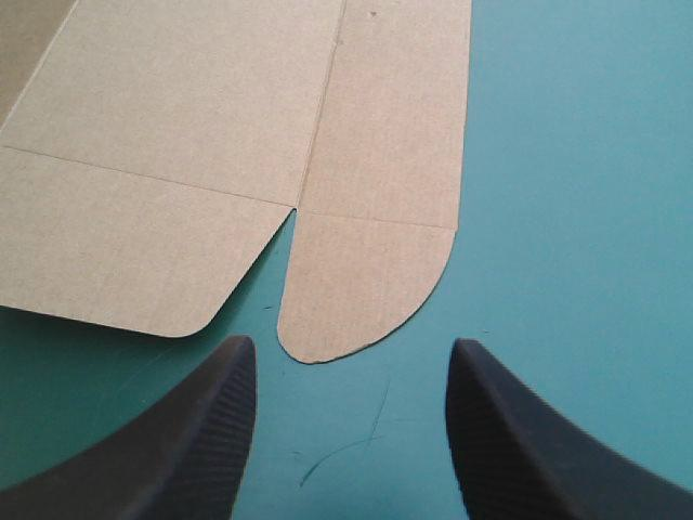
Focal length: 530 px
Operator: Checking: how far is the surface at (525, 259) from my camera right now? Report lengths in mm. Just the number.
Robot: 311
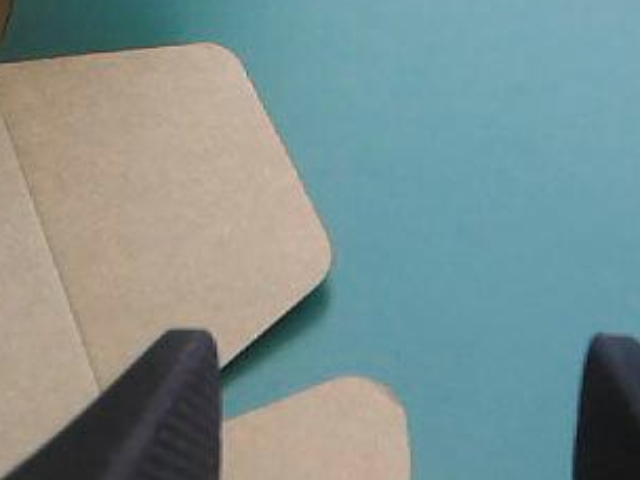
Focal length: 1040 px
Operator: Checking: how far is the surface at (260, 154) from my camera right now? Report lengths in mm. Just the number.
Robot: 445
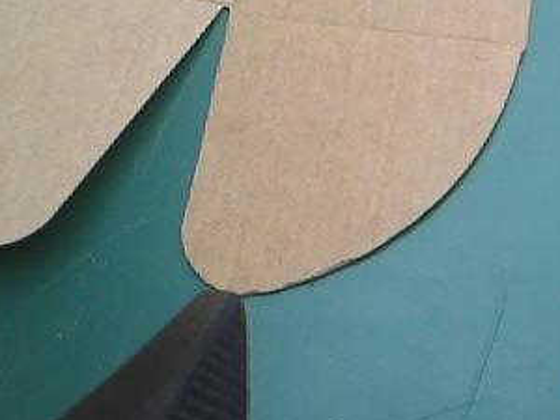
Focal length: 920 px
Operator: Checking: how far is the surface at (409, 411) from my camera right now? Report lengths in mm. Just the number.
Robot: 248
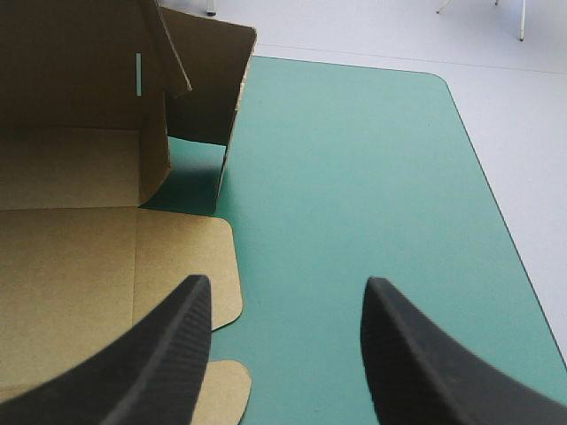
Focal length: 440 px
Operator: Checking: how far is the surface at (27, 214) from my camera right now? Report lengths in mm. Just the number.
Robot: 446
